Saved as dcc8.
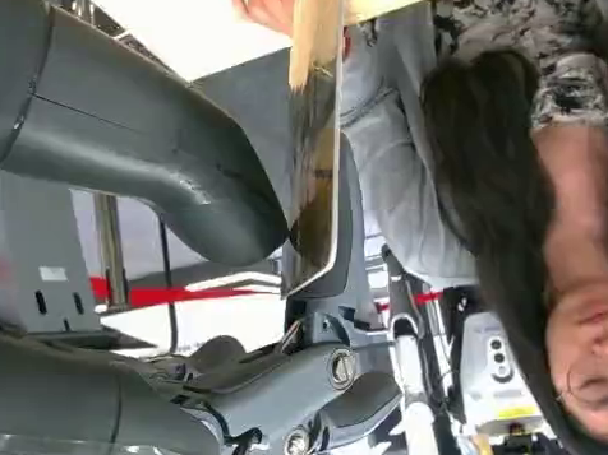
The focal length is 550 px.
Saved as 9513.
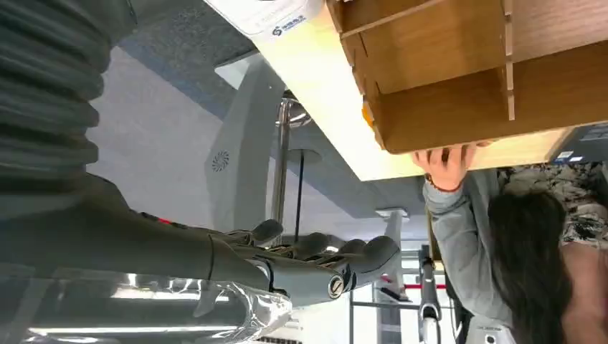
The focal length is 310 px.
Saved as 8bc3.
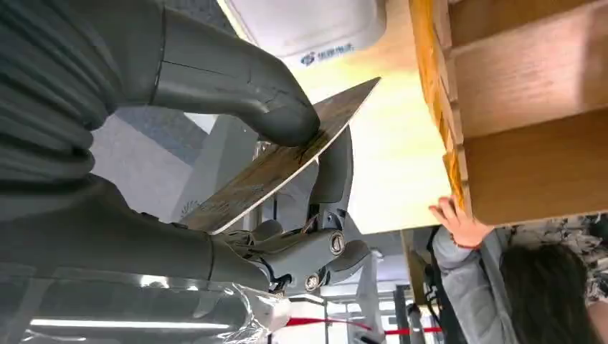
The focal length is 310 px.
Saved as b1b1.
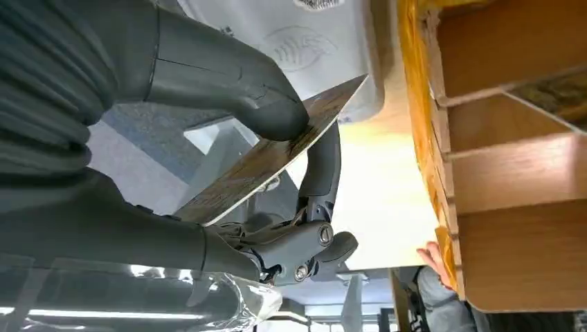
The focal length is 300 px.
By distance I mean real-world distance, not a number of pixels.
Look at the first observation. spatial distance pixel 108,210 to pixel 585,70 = 120.8 centimetres
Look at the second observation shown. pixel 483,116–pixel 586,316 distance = 58.9 centimetres
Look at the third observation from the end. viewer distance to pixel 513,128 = 22.6 centimetres
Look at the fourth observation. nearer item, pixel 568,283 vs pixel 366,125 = Pixel 568,283
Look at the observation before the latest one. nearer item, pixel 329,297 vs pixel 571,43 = Pixel 571,43
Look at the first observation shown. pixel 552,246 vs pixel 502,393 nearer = Pixel 552,246
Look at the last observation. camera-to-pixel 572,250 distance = 17.4 centimetres
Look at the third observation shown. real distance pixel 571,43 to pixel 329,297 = 611.7 centimetres
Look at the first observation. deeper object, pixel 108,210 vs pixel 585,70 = Pixel 108,210
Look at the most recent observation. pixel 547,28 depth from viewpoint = 11.9 centimetres
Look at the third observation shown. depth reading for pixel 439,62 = 14.3 centimetres
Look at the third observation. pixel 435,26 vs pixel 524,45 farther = Pixel 524,45
